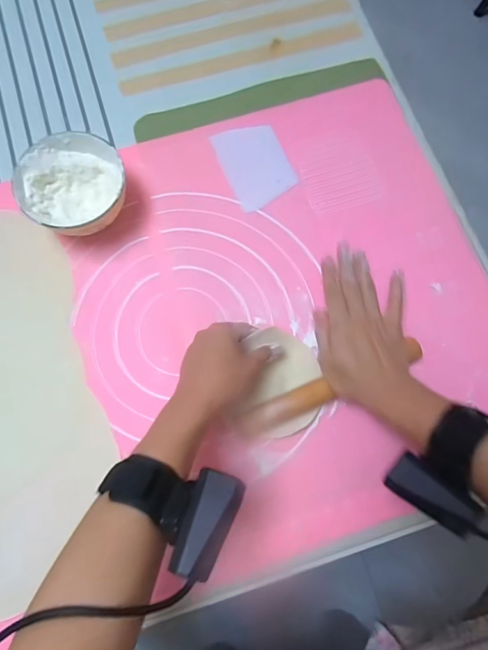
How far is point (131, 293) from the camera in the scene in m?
0.467

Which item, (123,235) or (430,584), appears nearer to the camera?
(123,235)

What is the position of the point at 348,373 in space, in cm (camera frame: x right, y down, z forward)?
(10.3, 4.8, 39.3)

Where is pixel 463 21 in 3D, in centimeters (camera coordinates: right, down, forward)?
(62.0, -85.6, 112.8)

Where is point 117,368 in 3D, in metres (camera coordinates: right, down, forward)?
(-0.140, 0.048, 0.444)

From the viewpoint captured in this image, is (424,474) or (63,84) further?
(63,84)

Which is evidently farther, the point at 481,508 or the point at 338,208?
the point at 338,208

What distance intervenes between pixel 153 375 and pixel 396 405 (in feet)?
0.830

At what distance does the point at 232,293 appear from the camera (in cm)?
46.7

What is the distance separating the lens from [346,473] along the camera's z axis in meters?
0.415

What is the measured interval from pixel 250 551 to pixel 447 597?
59.4 cm

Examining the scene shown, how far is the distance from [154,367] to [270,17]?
0.520 metres

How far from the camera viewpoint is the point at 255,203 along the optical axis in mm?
492

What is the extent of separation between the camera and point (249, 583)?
374 millimetres

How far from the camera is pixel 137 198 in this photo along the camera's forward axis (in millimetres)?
486

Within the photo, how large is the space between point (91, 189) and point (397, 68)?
1.157 meters

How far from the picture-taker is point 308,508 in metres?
0.407

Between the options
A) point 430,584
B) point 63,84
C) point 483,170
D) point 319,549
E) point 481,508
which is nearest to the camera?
point 481,508

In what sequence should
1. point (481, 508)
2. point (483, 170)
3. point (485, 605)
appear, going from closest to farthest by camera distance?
1. point (481, 508)
2. point (485, 605)
3. point (483, 170)

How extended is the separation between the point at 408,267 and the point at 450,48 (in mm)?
1066

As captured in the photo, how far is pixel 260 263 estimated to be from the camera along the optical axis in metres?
0.475

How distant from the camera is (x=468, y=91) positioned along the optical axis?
3.777 ft

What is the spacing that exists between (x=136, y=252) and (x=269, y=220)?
165 mm
